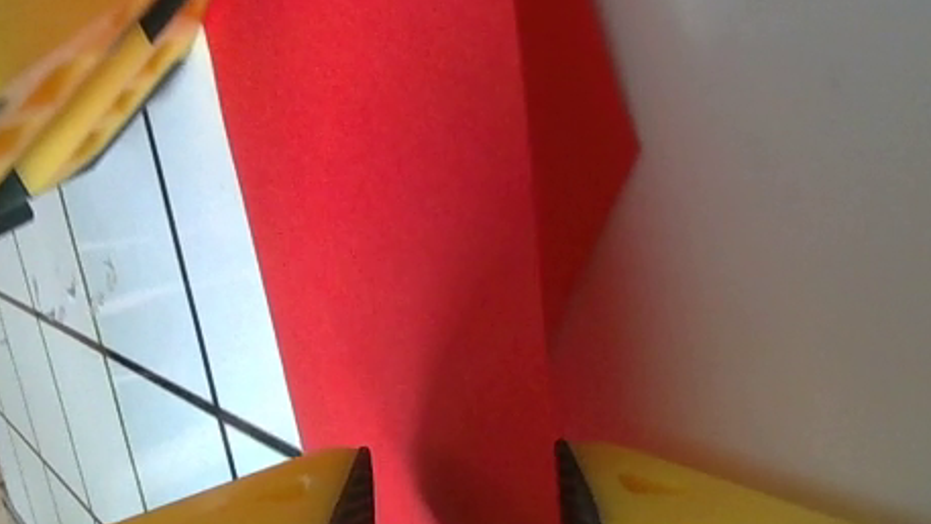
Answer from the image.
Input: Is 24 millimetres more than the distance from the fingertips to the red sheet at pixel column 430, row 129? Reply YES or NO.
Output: NO.
